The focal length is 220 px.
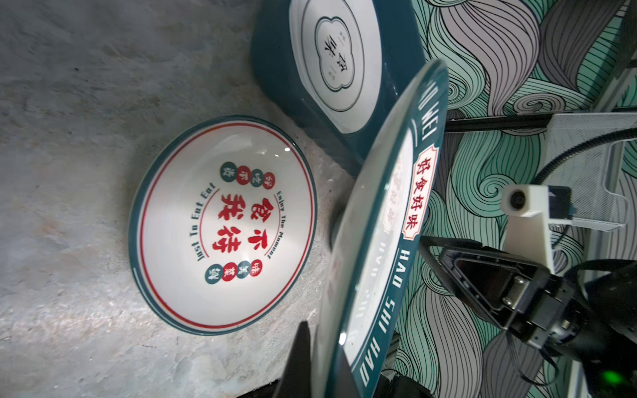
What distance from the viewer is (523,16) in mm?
471

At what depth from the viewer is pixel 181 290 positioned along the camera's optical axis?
187mm

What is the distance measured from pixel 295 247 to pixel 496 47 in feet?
2.215

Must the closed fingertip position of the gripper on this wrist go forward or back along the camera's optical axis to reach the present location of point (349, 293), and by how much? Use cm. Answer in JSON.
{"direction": "back", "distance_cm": 2.1}

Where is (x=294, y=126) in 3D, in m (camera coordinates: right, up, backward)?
(-0.024, 0.092, -0.283)

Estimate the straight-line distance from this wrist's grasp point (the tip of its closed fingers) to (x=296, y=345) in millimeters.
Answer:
17

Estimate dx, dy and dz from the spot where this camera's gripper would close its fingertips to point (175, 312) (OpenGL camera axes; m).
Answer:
(-0.110, -0.030, -0.086)

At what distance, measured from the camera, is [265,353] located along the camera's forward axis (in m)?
0.296

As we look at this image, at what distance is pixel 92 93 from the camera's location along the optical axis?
5.76 inches

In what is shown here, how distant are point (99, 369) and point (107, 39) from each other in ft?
0.722

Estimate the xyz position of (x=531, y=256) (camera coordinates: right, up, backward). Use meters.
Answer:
(0.225, -0.050, -0.230)

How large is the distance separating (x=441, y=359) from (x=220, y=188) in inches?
32.75

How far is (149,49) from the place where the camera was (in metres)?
0.165

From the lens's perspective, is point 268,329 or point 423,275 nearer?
point 268,329

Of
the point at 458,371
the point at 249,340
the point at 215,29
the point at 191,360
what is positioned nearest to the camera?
the point at 215,29

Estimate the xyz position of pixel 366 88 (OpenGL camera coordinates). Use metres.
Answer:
(0.081, 0.168, -0.344)

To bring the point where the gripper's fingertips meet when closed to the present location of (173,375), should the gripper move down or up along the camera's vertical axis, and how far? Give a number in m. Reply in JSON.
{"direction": "down", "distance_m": 0.099}

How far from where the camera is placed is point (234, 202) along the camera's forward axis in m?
0.225

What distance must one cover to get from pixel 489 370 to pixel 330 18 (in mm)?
888

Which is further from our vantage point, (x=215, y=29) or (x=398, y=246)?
(x=215, y=29)

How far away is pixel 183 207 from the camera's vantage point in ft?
0.616

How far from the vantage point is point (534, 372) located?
1.917 feet

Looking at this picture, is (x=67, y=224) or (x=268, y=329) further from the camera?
(x=268, y=329)

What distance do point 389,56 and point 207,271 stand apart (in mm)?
435

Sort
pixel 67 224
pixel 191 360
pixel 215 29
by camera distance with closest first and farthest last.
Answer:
pixel 67 224 → pixel 215 29 → pixel 191 360

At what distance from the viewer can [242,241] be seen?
0.237 metres
